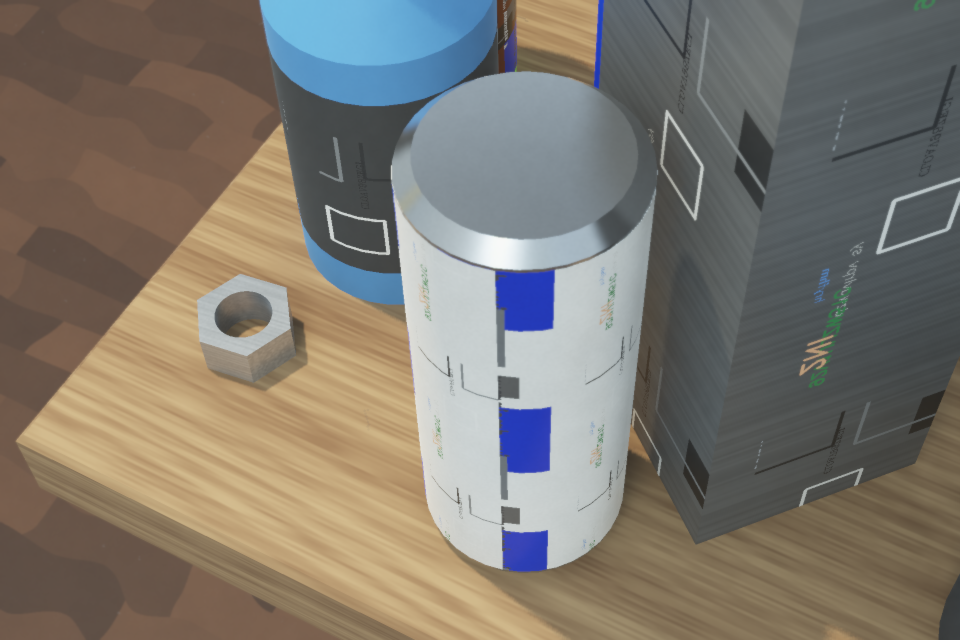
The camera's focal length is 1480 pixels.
Quick one: the can seen at [524, 309] or the nut seen at [239, 308], which is farther out from the camera?
The nut.
How much is the distance from the nut seen at [239, 308] to the point at [654, 290]? [centimetres] Roughly is fine. Don't use digits.
Fourteen centimetres.
How far is the point at [282, 50] from me, looking through this camera? [centimetres] Roughly is fine. Don't use digits.
Thirty-seven centimetres.
Can you estimate how far the can seen at [524, 309] is from the point at [0, 594]? [centimetres] Roughly is fine. Don't use digits.
Ninety-nine centimetres.
Report the point-to-point distance between the point at [115, 125] and the point at [755, 321]. [centimetres] Roughly is fine. Don't use digits.
One hundred twenty-six centimetres.
How much distance separates the camera from the point at [845, 491]? [centimetres] Roughly is fine. Don't use digits.
Forty centimetres.
Estimate how far from the lens the point at [0, 594] is. [centimetres] Roughly is fine. Don't use digits.
One hundred eighteen centimetres.
